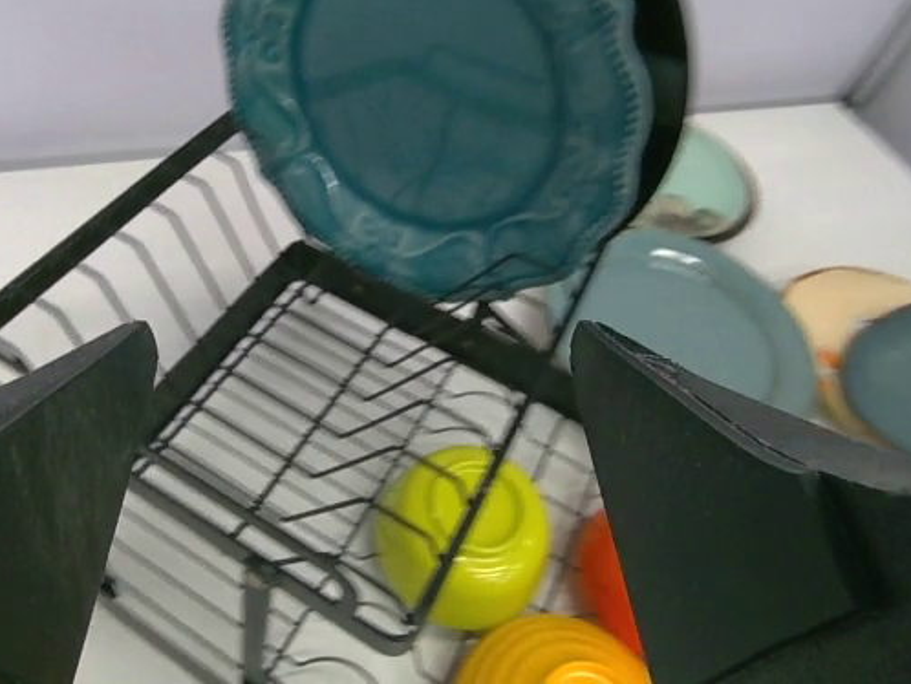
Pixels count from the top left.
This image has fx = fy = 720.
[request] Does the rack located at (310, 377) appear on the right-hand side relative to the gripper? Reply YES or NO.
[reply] NO.
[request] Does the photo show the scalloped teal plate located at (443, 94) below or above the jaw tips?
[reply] Above.
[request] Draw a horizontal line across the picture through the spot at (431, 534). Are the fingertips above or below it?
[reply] Above.
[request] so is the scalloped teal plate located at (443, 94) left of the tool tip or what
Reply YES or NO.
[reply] NO.
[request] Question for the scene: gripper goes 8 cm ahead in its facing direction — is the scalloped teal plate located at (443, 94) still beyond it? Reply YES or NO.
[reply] YES.
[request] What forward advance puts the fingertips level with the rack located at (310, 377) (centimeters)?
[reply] 19.2 cm.
